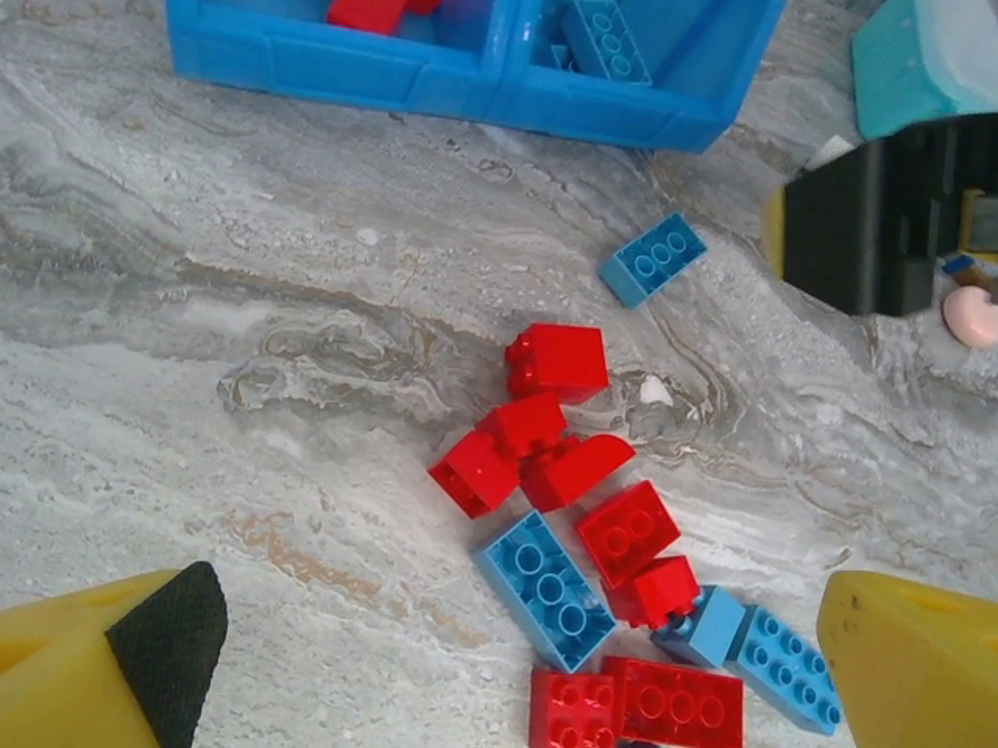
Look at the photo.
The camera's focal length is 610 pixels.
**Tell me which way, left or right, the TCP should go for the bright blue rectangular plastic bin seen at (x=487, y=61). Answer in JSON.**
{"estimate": "left"}

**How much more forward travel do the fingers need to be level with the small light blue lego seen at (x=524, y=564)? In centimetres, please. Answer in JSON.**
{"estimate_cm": 14.3}

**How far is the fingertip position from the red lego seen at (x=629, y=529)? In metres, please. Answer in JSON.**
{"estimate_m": 0.210}

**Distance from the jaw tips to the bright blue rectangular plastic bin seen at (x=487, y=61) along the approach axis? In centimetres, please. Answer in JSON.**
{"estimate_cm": 27.4}

